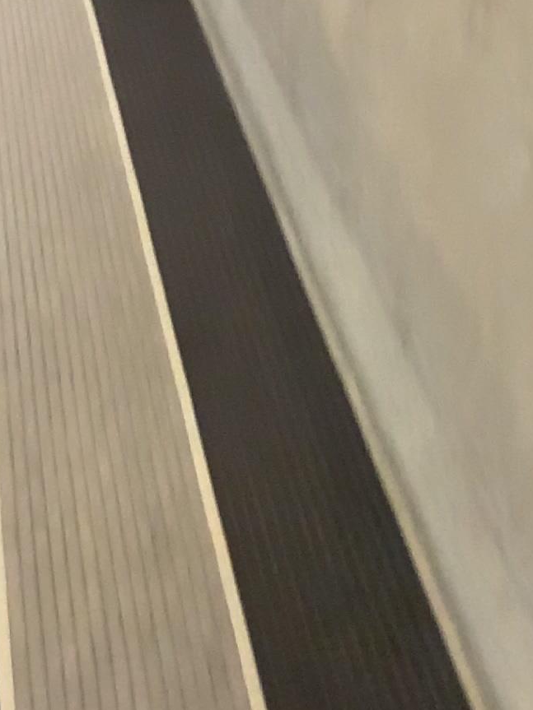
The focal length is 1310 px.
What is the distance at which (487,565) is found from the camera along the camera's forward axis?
1676mm

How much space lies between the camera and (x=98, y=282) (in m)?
2.39

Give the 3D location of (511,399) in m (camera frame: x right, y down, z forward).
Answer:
(0.29, 0.05, 1.54)

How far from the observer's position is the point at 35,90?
295 cm

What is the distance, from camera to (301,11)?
2.30m

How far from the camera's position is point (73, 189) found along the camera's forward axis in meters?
2.63

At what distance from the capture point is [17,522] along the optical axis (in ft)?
6.31

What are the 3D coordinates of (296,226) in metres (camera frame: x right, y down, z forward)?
(0.05, -0.24, 2.47)

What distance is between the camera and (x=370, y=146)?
78.3 inches

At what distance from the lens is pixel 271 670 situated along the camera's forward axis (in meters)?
1.76

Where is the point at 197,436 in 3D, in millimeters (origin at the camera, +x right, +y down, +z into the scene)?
(-108, 126, 2095)

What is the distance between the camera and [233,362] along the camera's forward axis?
2.25 m
